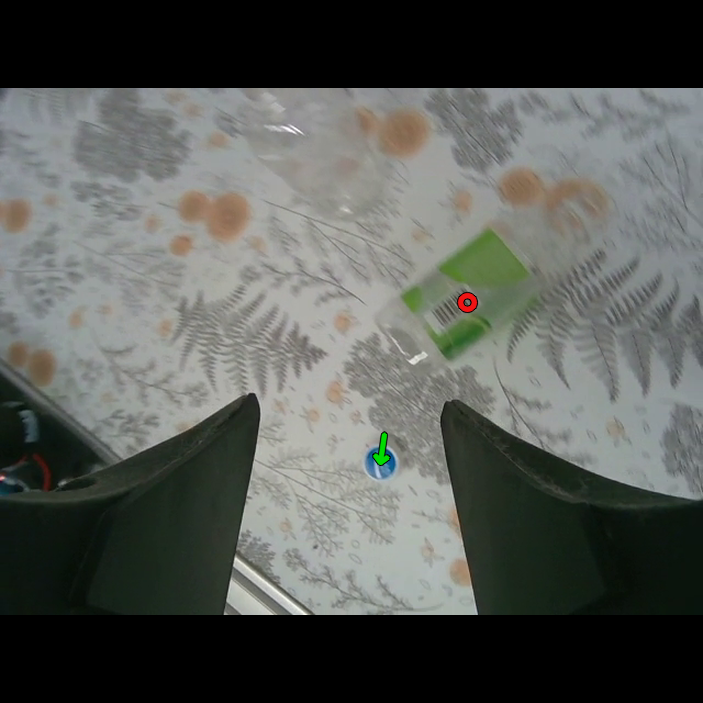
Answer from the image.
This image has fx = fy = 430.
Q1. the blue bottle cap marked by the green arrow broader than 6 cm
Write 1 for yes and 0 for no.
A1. 0

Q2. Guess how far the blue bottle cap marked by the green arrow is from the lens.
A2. I'd say 32.3 cm.

